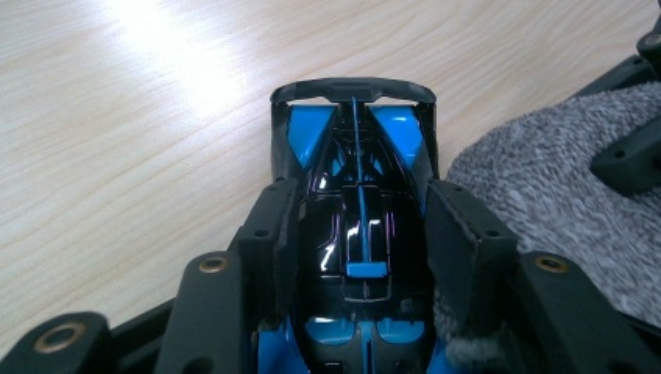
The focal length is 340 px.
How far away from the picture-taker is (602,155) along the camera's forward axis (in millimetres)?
115

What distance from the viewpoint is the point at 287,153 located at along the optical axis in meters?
0.11

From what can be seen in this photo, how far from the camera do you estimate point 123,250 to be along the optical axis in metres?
0.13

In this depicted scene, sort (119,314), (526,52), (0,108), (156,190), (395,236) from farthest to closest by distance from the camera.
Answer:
(526,52), (0,108), (156,190), (119,314), (395,236)

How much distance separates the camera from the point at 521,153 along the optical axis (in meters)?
0.11

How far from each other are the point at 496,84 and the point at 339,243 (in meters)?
0.17

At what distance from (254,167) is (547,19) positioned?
0.24 metres

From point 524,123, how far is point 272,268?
104 mm

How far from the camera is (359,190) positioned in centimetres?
9.4

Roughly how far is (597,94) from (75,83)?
253 mm

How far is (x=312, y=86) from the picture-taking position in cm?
13.1

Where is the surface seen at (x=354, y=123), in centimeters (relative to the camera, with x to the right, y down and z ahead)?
(0.8, -2.2, 11.8)

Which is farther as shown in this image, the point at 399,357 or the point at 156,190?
the point at 156,190

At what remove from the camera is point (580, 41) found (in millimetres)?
232

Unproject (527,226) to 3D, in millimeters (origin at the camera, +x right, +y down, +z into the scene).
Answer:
(59, 12, 101)

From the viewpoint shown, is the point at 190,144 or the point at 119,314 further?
the point at 190,144

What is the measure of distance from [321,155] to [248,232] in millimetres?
44

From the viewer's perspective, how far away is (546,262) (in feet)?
0.22

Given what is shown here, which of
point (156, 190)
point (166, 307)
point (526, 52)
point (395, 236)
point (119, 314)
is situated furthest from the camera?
point (526, 52)

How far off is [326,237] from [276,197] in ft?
0.06

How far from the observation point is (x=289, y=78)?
198 millimetres

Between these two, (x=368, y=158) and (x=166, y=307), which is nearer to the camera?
(x=166, y=307)

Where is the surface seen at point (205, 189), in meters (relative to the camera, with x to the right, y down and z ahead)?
(-0.056, 0.001, 0.150)
